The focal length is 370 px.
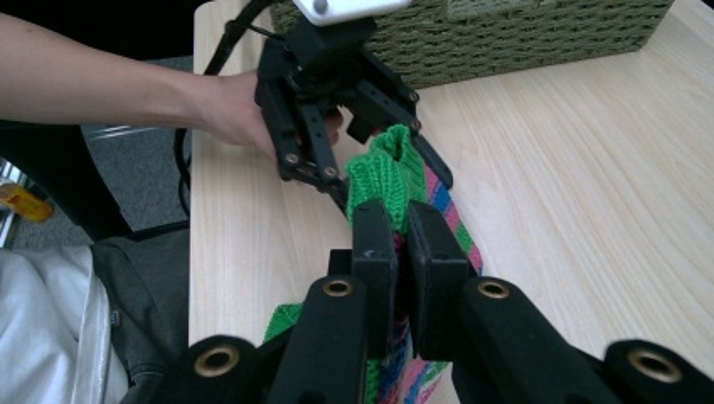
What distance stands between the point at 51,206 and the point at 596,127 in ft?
4.543

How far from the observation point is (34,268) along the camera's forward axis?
0.353 meters

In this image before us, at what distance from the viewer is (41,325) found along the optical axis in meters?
0.307

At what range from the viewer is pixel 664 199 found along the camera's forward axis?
296 mm

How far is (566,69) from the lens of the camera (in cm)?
38.3

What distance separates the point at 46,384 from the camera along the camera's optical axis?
285mm

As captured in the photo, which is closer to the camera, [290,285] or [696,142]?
[290,285]

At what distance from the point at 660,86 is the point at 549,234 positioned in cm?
22.1

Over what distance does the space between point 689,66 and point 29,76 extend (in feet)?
1.965

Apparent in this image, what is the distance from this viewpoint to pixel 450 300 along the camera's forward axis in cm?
7.4

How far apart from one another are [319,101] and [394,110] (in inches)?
1.95

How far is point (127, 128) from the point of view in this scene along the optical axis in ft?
4.064

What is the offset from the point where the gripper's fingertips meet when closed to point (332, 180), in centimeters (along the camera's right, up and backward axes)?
(-2.2, 1.8, -9.3)

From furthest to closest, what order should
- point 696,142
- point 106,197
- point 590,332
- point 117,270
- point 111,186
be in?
point 111,186 > point 106,197 > point 117,270 > point 696,142 > point 590,332

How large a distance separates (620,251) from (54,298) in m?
0.493

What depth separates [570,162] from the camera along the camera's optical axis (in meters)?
0.321

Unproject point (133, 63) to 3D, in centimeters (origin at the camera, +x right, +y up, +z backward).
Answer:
(-17.6, 10.9, -28.7)

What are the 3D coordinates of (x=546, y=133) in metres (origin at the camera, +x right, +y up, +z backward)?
(0.177, 0.063, -0.340)

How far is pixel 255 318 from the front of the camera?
26.5cm

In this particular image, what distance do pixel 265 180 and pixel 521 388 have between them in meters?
0.304

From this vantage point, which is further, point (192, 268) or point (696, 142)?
point (696, 142)

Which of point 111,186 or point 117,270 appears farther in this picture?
point 111,186

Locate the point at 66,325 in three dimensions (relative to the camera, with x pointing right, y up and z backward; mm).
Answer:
(-261, -112, -327)

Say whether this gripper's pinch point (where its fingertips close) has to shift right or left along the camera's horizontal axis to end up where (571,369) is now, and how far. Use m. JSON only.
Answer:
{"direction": "right", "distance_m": 0.020}

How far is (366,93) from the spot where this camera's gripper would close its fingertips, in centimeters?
14.5

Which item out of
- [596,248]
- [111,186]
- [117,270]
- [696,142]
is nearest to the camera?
[596,248]

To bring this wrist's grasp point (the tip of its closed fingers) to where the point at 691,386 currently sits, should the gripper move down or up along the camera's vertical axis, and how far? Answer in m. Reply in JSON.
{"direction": "down", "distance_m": 0.018}
